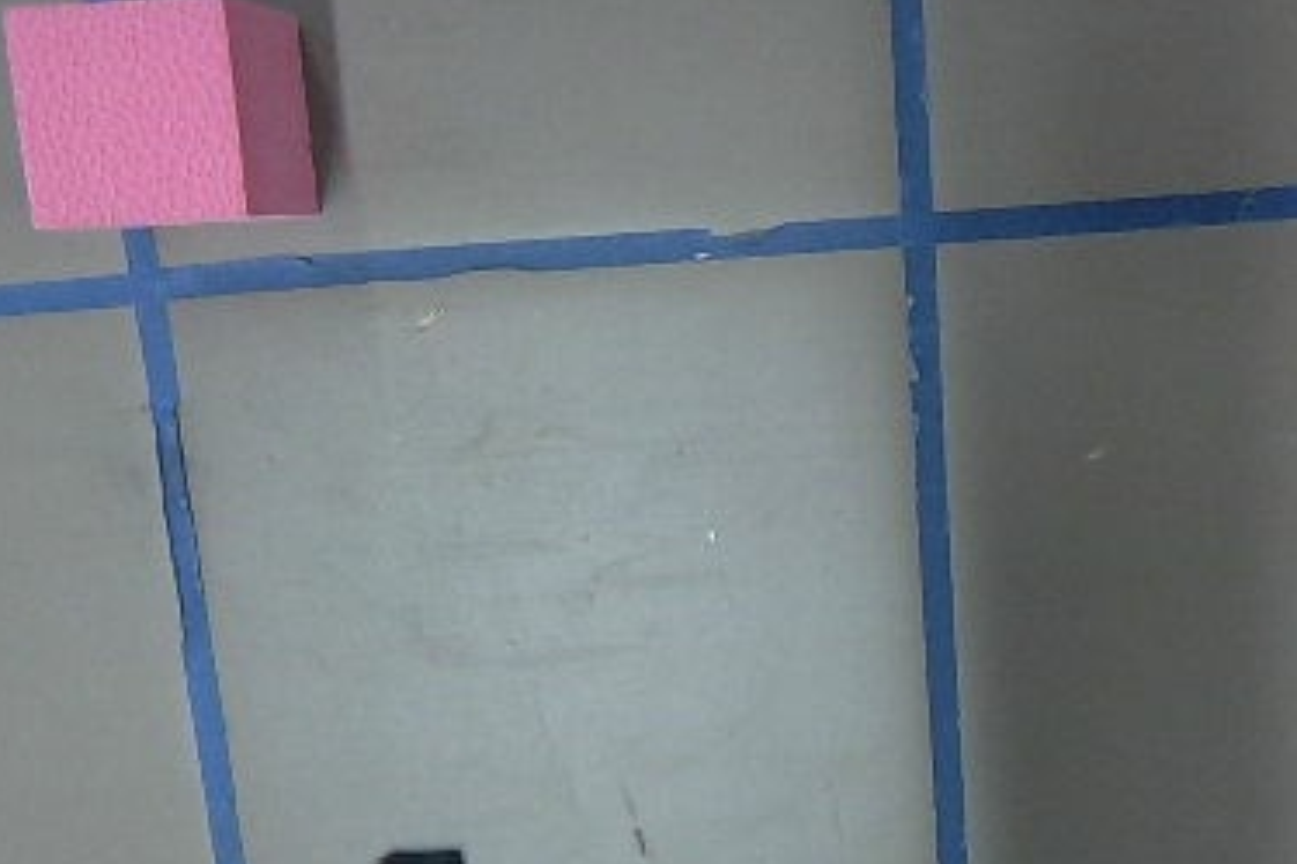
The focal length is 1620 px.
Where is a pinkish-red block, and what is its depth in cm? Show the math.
Location: (161, 102)
Edge pixels: (19, 122), (306, 100)
Apparent size = sqrt((306 - 19)^2 + (122 - 100)^2) = 288 px
True size ≈ 7.8 cm
Depth = focal length * true size / apparent size = 1620 * 7.8 / 288 = 43.9 cm
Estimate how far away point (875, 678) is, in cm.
52.5
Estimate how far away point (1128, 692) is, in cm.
52.3
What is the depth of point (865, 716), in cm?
52.7
